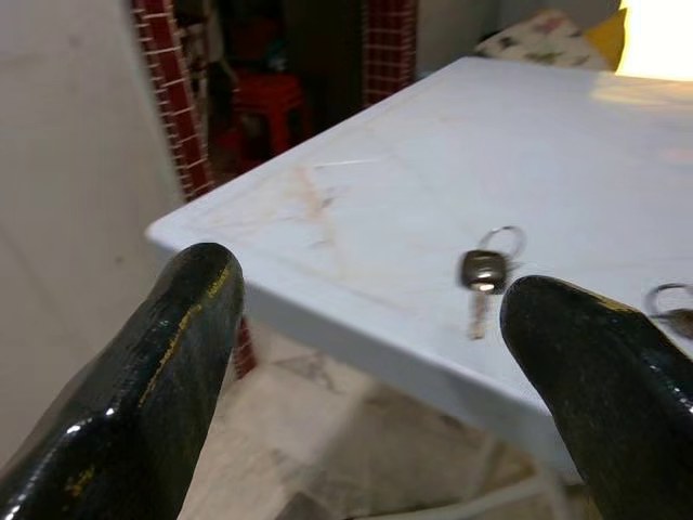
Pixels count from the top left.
Operator: Is the point at [378, 129] further away from the camera than the black key at [484, 272]?
Robot: Yes
Operator: Straight-line distance, the point at [387, 260] to the black key at [484, 272]?
Robot: The point at [387, 260] and the black key at [484, 272] sit about 71 millimeters from each other.
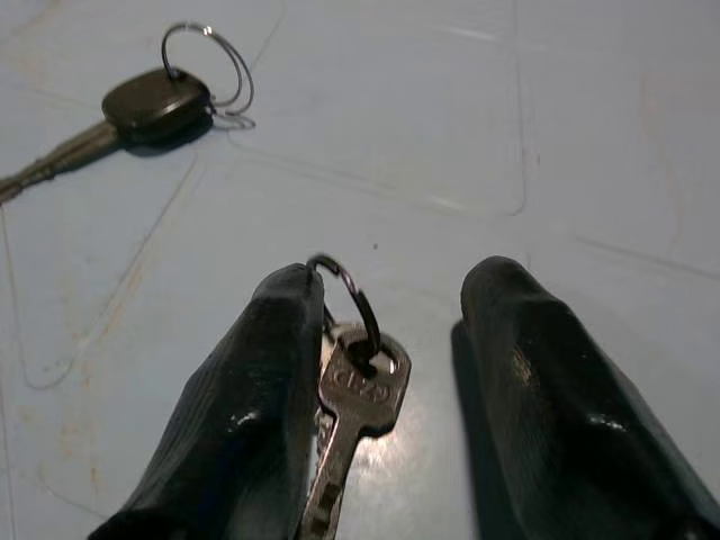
Operator: Is the point at [626, 402] further away from the camera than the silver key at [358, 403]?
Robot: No
Operator: Straight-line distance, the point at [155, 309] to the silver key at [358, 403]?
Robot: The point at [155, 309] and the silver key at [358, 403] sit about 56 millimeters from each other.
